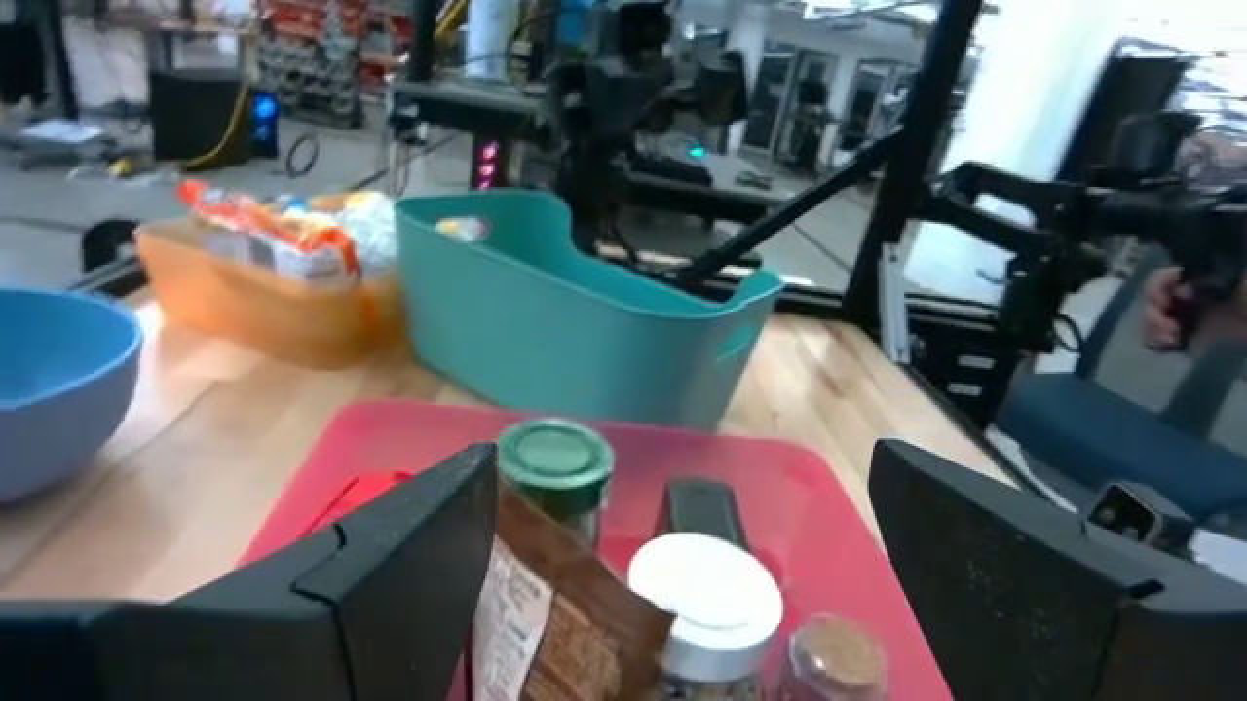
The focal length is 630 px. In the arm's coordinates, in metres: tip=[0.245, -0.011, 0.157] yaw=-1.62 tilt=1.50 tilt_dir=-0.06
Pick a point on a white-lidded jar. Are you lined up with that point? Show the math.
White-lidded jar: at (702, 583)
Where the gripper would land if lowered vertically: below the picture
Gap right in the picture ≈ 0.023 m
Gap up in the picture ≈ 0.046 m
Picture right, in the arm's axes = (cos(yaw), sin(yaw)) = (cos(-1.62), sin(-1.62)) = (-0.049, -0.999)
Picture up, in the arm's axes = (-sin(yaw), cos(yaw)) = (0.999, -0.049)
Move = gap right * picture right + gap up * picture up = 0.023 * (-0.049, -0.999) + 0.046 * (0.999, -0.049) = (0.045, -0.025) m
New position = tip + move = (0.245, -0.011) + (0.045, -0.025) = (0.290, -0.036) m
Length of the move = sqrt(0.045^2 + (-0.025)^2) = 0.051 m
Lined up (within 0.02 m)? 0.051 >= 0.02, so no
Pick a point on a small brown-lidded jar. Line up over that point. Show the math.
Small brown-lidded jar: at (838, 653)
Where the gripper would land if lowered vertically: below the picture
Gap right in the picture ≈ 0.088 m
Gap up in the picture ≈ 0.073 m
Picture right, in the arm's axes = (cos(yaw), sin(yaw)) = (cos(-1.62), sin(-1.62)) = (-0.049, -0.999)
Picture up, in the arm's axes = (-sin(yaw), cos(yaw)) = (0.999, -0.049)
Move = gap right * picture right + gap up * picture up = 0.088 * (-0.049, -0.999) + 0.073 * (0.999, -0.049) = (0.069, -0.091) m
New position = tip + move = (0.245, -0.011) + (0.069, -0.091) = (0.314, -0.102) m
Length of the move = sqrt(0.069^2 + (-0.091)^2) = 0.114 m
Already lined up (within 0.02 m)? 0.114 >= 0.02, so no
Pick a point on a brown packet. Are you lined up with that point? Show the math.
Brown packet: at (567, 622)
Where the gripper would land if lowered vertically: below the picture
Gap right in the picture ≈ -0.013 m
Gap up in the picture ≈ 0.028 m
Picture right, in the arm's axes = (cos(yaw), sin(yaw)) = (cos(-1.62), sin(-1.62)) = (-0.049, -0.999)
Picture up, in the arm's axes = (-sin(yaw), cos(yaw)) = (0.999, -0.049)
Move = gap right * picture right + gap up * picture up = -0.013 * (-0.049, -0.999) + 0.028 * (0.999, -0.049) = (0.029, 0.012) m
New position = tip + move = (0.245, -0.011) + (0.029, 0.012) = (0.274, 0.001) m
Length of the move = sqrt(0.029^2 + 0.012^2) = 0.031 m
Lined up (within 0.02 m)? 0.031 >= 0.02, so no
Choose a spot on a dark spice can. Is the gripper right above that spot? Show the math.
Dark spice can: at (700, 511)
Where the gripper would land if lowered vertically: below the picture
Gap right in the picture ≈ 0.035 m
Gap up in the picture ≈ 0.114 m
Picture right, in the arm's axes = (cos(yaw), sin(yaw)) = (cos(-1.62), sin(-1.62)) = (-0.049, -0.999)
Picture up, in the arm's axes = (-sin(yaw), cos(yaw)) = (0.999, -0.049)
Move = gap right * picture right + gap up * picture up = 0.035 * (-0.049, -0.999) + 0.114 * (0.999, -0.049) = (0.112, -0.041) m
New position = tip + move = (0.245, -0.011) + (0.112, -0.041) = (0.357, -0.052) m
Length of the move = sqrt(0.112^2 + (-0.041)^2) = 0.119 m
Lined up (within 0.02 m)? 0.119 >= 0.02, so no
